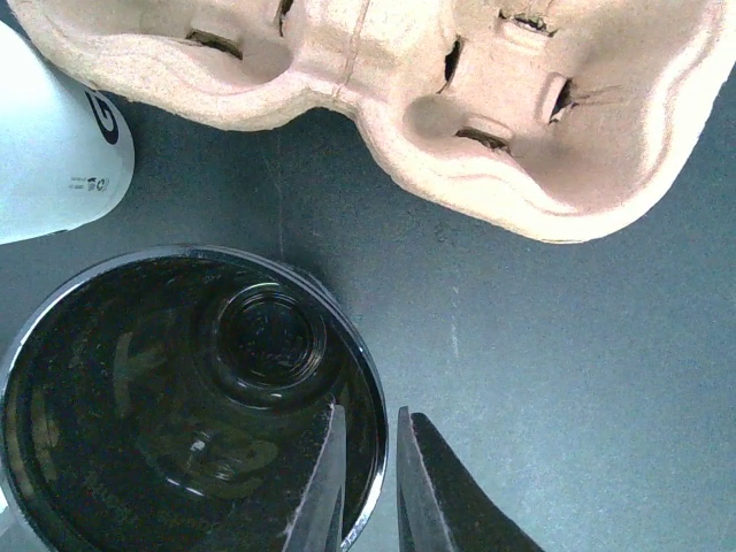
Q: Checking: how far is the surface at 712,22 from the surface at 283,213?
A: 158 millimeters.
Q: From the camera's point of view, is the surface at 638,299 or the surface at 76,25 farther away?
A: The surface at 638,299.
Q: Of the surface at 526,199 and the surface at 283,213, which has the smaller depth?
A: The surface at 526,199.
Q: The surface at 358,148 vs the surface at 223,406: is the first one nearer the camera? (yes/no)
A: No.
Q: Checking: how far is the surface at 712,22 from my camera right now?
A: 131 millimeters.
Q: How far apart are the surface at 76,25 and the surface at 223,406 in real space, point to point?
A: 128 millimeters.
